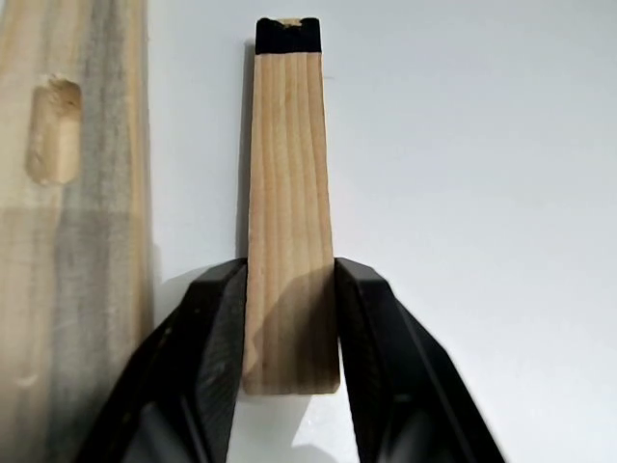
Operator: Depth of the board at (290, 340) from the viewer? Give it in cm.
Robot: 8.7 centimetres
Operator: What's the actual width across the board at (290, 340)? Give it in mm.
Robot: 27 millimetres
